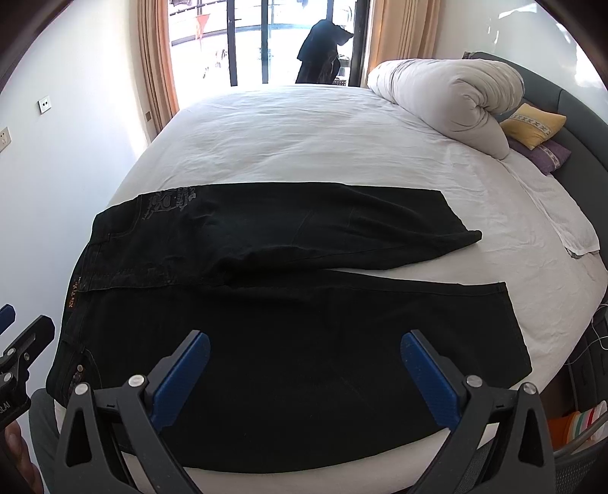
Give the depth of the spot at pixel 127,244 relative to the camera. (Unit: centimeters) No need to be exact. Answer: ~32 cm
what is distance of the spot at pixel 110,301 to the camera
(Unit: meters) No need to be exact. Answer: ~0.25 m
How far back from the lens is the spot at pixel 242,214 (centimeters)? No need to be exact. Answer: ~36 cm
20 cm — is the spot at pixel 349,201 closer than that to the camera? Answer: no
